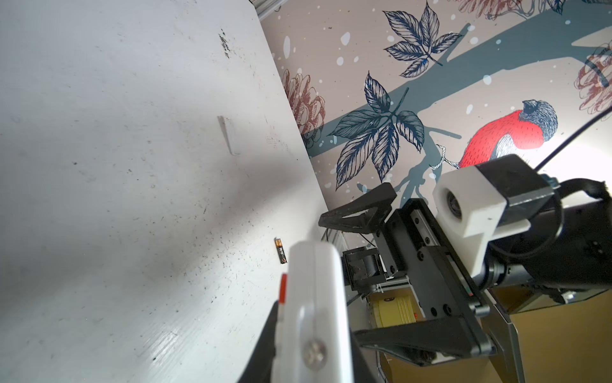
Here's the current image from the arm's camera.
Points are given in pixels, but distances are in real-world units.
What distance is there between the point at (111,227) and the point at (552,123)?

Around 36 in.

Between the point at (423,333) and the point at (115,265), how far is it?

Around 10 in.

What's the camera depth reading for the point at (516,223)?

Around 5 in.

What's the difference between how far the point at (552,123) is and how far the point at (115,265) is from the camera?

Around 15 in.

